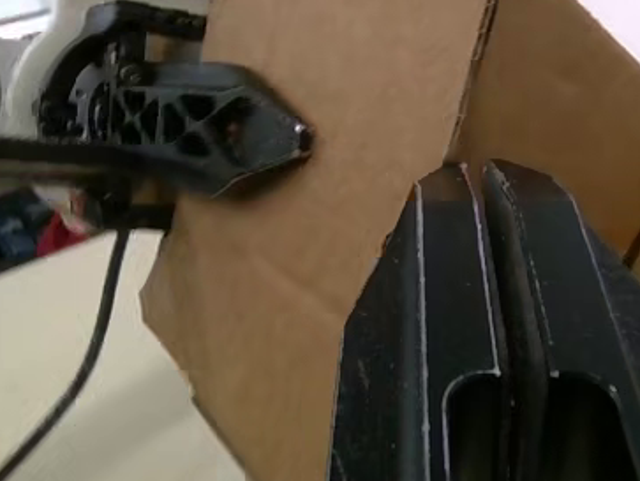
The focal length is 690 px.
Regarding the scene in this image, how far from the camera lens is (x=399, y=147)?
107 millimetres

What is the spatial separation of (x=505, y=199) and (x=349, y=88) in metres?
0.049

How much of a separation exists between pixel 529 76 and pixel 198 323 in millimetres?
100

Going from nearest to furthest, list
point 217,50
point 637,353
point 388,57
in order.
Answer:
point 637,353 → point 388,57 → point 217,50

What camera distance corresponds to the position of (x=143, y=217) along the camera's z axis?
18.6cm

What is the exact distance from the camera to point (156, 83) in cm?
16.6

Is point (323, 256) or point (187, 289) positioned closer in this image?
point (323, 256)

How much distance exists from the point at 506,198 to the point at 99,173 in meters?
0.118

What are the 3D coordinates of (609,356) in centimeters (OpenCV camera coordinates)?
(2.6, 1.0, 6.0)

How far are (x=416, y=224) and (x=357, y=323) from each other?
1.3 centimetres

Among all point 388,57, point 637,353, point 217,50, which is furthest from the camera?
point 217,50

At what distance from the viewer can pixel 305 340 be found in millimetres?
127

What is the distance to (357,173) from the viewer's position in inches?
4.57

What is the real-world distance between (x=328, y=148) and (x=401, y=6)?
29mm

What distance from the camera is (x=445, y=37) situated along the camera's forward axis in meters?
0.098

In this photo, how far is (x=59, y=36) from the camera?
19.2 centimetres

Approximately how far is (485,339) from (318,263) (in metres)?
0.064

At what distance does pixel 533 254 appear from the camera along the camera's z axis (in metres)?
0.069

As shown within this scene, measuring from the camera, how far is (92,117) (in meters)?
0.190

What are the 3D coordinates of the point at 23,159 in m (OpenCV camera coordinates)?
(-0.064, -0.018, 0.159)

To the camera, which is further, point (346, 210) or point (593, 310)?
point (346, 210)

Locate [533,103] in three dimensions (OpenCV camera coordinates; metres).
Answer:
(0.035, -0.022, 0.108)
